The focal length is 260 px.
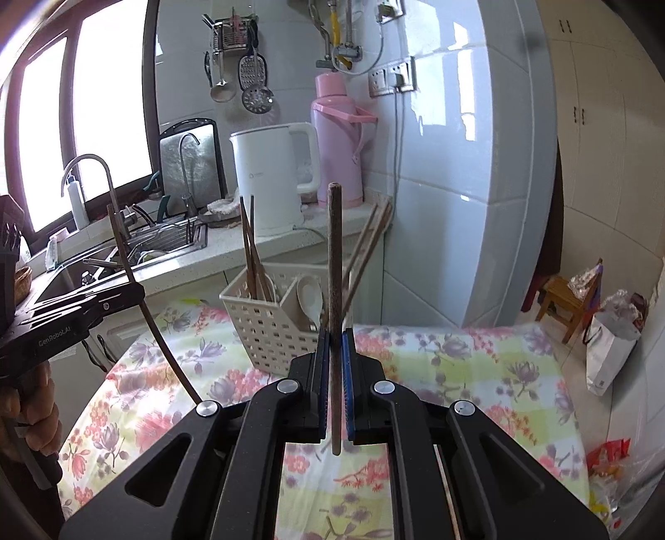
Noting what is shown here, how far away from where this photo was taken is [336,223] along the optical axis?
10.0cm

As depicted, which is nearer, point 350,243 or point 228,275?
point 228,275

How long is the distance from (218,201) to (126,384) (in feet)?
1.84

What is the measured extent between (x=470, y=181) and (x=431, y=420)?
47.4 cm

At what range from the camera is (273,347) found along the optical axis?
320 millimetres

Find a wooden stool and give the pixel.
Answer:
[570, 299]

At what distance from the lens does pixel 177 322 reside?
475 millimetres

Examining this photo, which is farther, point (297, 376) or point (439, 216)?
point (439, 216)

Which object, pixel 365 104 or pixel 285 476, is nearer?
pixel 285 476

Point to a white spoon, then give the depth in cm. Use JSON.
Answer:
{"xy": [310, 299], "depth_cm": 34.4}

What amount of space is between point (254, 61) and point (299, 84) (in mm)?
192

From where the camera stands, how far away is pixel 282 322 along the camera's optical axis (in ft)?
0.93

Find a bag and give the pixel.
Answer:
(611,345)

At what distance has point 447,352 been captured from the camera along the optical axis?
370mm

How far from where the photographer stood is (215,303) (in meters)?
0.59

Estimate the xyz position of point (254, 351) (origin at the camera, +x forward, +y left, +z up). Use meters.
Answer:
(0.337, 0.111, -0.108)

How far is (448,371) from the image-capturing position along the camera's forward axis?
1.109ft

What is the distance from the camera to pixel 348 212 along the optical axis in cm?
68.7

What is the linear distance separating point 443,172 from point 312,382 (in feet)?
1.70

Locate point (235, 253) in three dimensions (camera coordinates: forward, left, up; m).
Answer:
(0.536, 0.217, 0.046)
